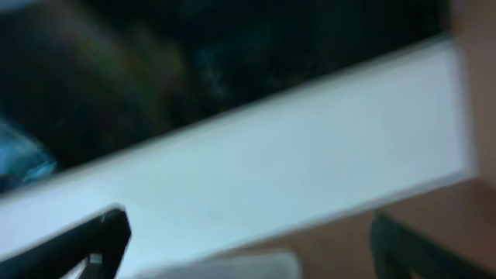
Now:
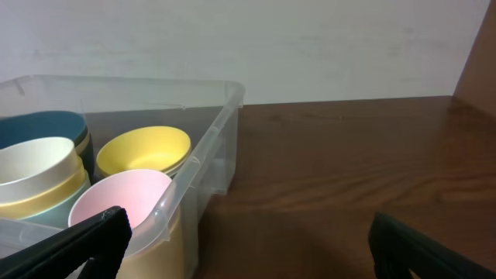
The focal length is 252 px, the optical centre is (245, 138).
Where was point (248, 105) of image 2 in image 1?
[301, 229]
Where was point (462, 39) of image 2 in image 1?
[461, 138]
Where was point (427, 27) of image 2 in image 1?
[426, 138]
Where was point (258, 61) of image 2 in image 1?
[300, 199]
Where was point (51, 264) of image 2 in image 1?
on the gripper
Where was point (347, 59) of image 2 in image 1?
[370, 178]
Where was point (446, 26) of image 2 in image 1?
[442, 133]
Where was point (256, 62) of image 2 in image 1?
[298, 200]
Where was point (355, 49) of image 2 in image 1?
[374, 169]
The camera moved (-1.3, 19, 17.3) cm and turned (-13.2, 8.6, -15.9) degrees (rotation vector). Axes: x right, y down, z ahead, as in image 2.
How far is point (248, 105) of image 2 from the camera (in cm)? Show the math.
Match in image 1: (301, 229)
Lens distortion: small
Corrected for the turn = (301, 229) rotated by (13.2, -8.6, 15.9) degrees = (243, 173)
Disparity in y = 173 − 105 = 68 px
Pixels from centre = 173 − 138 = 35 px
Depth = (focal length × move down − pixels from centre × move ahead) / disparity = (252 × 19 − 35 × 17.3) / 68 = (4788 − 605.5) / 68 = 4182.5 / 68 = 61.5 cm
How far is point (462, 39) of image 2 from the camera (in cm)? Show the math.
Match in image 1: (461, 138)
Lens distortion: small
Corrected for the turn = (461, 138) rotated by (13.2, -8.6, 15.9) degrees = (403, 132)
Disparity in y = 132 − 39 = 93 px
Pixels from centre = 132 − 138 = -6 px
Depth = (focal length × move down − pixels from centre × move ahead) / disparity = (252 × 19 − (-6) × 17.3) / 93 = (4788 − (-103.8)) / 93 = 4891.8 / 93 = 52.6 cm
